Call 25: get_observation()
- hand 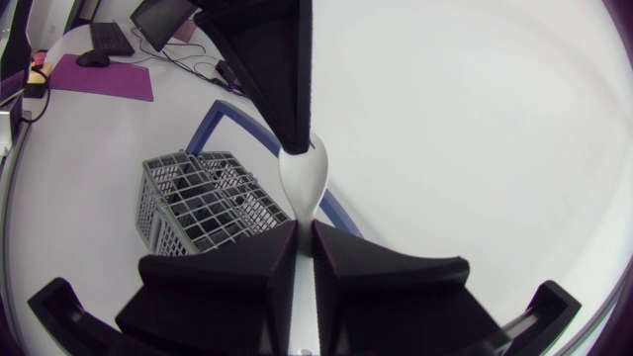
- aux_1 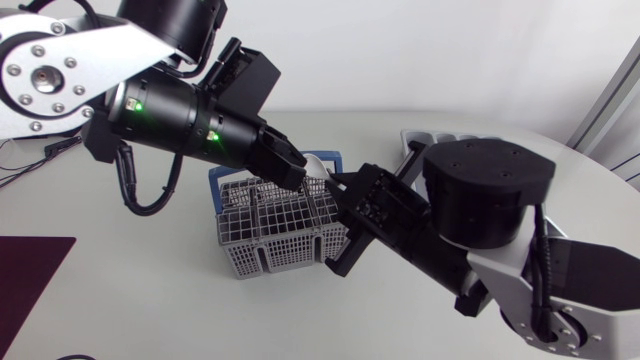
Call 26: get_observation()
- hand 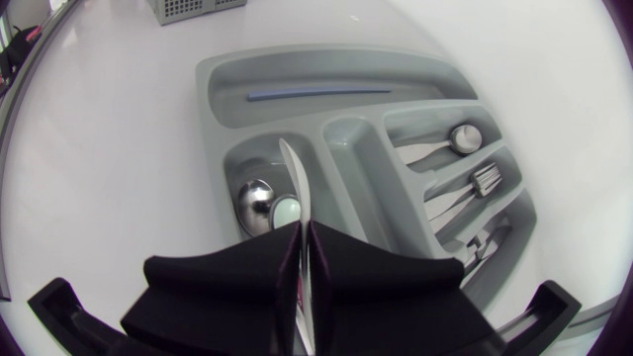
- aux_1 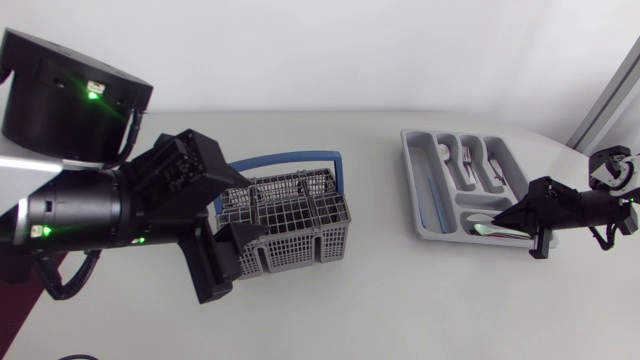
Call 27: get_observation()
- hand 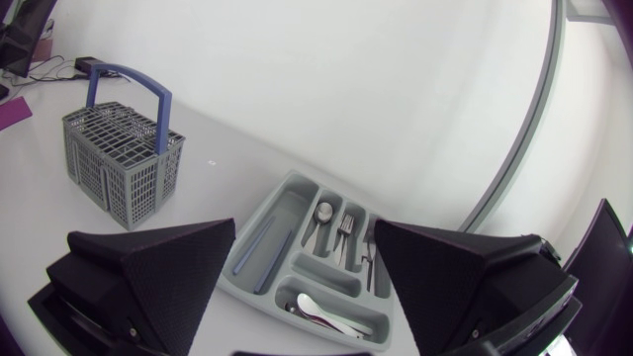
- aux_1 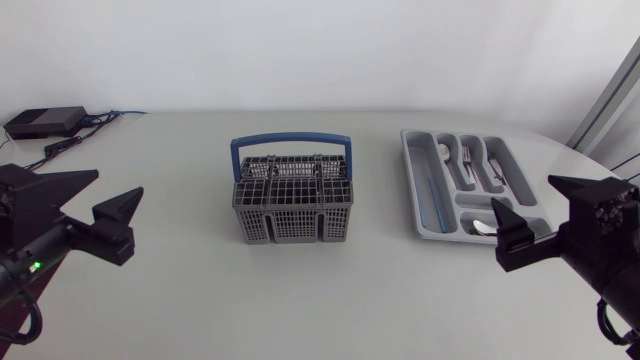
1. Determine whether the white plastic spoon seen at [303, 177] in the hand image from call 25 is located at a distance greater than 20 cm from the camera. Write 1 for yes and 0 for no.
0
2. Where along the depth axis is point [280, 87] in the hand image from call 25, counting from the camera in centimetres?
The distance between the lens and point [280, 87] in the hand image from call 25 is 9.8 cm.
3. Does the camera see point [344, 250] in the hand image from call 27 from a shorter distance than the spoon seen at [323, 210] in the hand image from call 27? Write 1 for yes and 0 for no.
1
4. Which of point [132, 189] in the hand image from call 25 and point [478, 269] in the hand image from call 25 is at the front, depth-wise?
Depth-wise, of point [132, 189] in the hand image from call 25 and point [478, 269] in the hand image from call 25, the nearer is point [132, 189] in the hand image from call 25.
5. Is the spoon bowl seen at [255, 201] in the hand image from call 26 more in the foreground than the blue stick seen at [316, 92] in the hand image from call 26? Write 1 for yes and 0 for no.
1
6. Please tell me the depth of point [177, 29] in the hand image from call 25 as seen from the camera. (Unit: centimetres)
Point [177, 29] in the hand image from call 25 has a depth from the camera of 60.2 cm.
